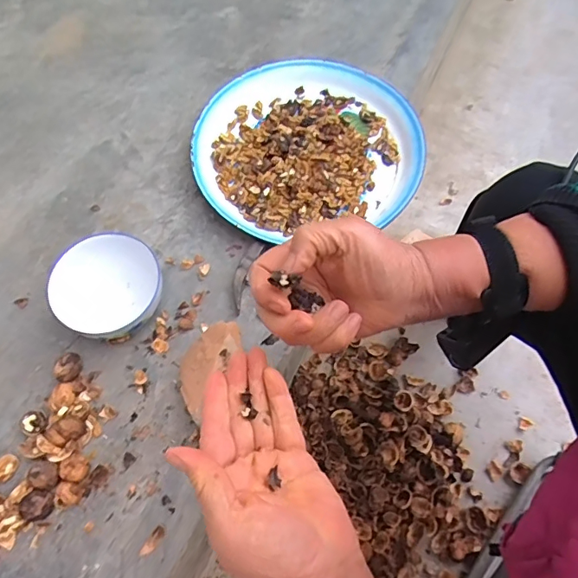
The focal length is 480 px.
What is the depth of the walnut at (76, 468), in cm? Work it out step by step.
Opposite edges: (58, 468), (90, 468)
Real size ≈ 3.8 cm
Apparent size = 90 - 58 = 32 px
Depth = focal length * real size / apparent size = 480 * 3.8 / 32 = 57.0 cm
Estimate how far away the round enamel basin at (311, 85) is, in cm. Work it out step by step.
Opposite edges: (190, 150), (426, 150)
Real size ≈ 36.7 cm
Apparent size = 426 - 190 = 236 px
Depth = focal length * real size / apparent size = 480 * 36.7 / 236 = 74.6 cm
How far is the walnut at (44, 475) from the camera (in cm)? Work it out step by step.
Opposite edges: (26, 477), (58, 477)
Real size ≈ 3.7 cm
Apparent size = 58 - 26 = 32 px
Depth = focal length * real size / apparent size = 480 * 3.7 / 32 = 55.5 cm
